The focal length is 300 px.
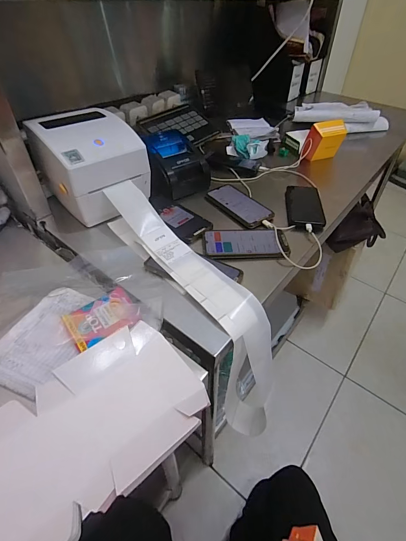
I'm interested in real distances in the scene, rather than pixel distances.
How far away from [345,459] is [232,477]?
1.289 ft

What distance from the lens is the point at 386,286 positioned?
1656 mm

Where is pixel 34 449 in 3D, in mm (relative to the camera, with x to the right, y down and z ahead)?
(-198, 211, 381)

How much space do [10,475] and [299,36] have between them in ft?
5.03

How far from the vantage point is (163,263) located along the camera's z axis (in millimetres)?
557

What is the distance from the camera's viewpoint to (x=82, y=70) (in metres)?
1.15

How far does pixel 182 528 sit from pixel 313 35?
1939 millimetres

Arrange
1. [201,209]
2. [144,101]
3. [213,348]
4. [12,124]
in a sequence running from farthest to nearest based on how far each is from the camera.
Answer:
[144,101], [201,209], [12,124], [213,348]

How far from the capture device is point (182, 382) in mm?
428

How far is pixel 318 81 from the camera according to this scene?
142.6 cm

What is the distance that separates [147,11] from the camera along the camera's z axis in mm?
1084

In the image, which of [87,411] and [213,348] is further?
[213,348]

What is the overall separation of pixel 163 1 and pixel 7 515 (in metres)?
1.44

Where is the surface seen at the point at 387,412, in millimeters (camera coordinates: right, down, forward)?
(695, 528, 1119)

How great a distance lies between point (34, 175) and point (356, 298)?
1.54 metres

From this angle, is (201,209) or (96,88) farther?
(96,88)

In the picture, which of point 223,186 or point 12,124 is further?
point 223,186

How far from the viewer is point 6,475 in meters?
0.36

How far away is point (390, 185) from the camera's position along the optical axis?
2264mm

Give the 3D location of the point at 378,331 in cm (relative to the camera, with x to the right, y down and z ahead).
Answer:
(87.0, 29.4, 145.4)

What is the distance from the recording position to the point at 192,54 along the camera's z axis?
1.17 meters

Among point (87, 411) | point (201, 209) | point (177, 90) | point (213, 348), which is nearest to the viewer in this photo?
point (87, 411)

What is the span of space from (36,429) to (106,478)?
10.6 centimetres
